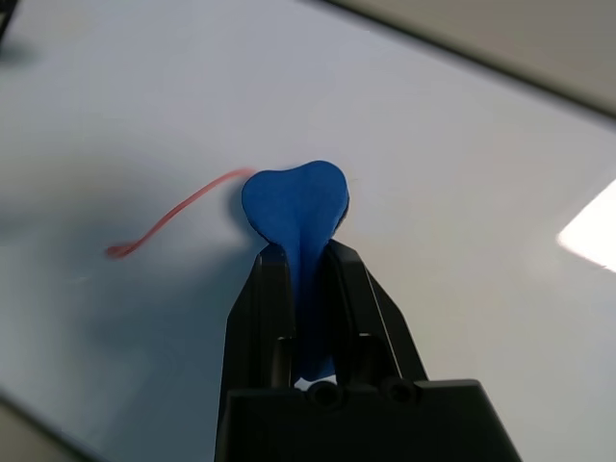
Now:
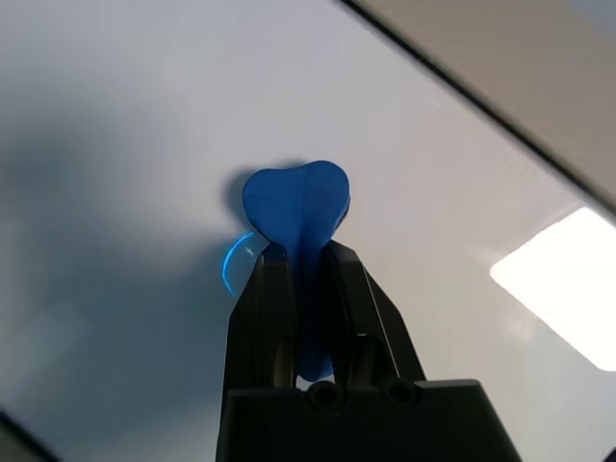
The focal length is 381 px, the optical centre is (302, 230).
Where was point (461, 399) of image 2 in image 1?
on the gripper
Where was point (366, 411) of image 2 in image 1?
on the gripper
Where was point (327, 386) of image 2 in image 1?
on the gripper
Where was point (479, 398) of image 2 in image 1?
on the gripper
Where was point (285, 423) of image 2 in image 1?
on the gripper
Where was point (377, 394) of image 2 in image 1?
on the gripper
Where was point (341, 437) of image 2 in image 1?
on the gripper
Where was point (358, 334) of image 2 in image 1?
on the gripper
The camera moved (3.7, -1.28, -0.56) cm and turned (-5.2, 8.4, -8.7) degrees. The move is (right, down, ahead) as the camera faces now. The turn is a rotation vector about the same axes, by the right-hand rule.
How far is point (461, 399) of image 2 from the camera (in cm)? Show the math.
In image 1: it moves with the camera, so can't triangulate
Depth by eye ≈ 6.7 cm
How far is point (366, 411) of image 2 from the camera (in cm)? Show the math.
In image 1: it moves with the camera, so can't triangulate
Depth by eye ≈ 6.6 cm
